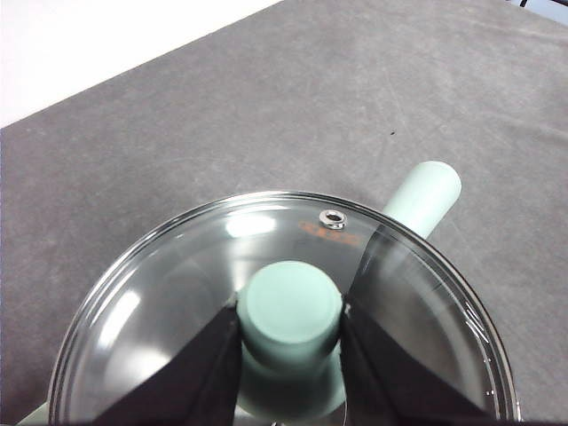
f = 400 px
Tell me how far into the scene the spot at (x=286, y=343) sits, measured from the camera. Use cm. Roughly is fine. Approximately 10 cm
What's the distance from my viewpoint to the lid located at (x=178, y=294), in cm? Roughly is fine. Approximately 17 cm
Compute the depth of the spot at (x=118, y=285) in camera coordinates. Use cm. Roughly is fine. Approximately 16 cm
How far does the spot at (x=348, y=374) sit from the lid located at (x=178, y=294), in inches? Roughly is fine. Approximately 4 in
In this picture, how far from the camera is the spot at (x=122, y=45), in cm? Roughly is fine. Approximately 47 cm
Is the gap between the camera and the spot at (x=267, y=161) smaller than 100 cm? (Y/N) Y
